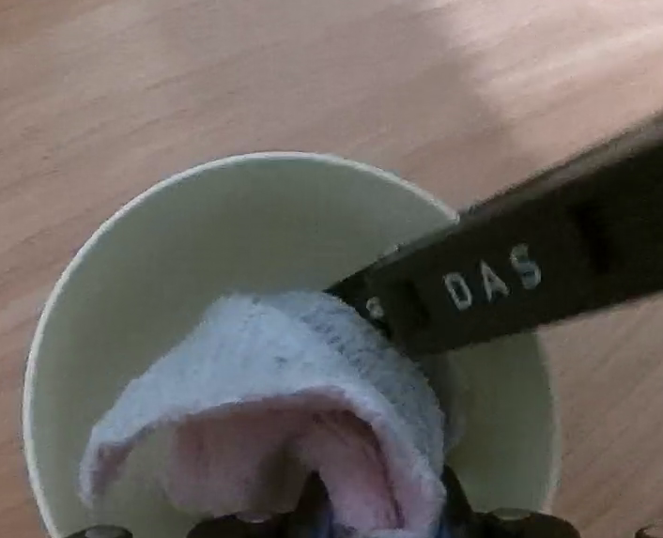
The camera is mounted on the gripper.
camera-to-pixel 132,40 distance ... 25 centimetres
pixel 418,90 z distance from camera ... 27 centimetres
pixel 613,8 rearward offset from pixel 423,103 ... 4 centimetres
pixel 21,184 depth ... 23 centimetres
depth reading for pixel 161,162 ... 24 centimetres
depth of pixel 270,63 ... 26 centimetres
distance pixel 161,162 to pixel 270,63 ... 6 centimetres
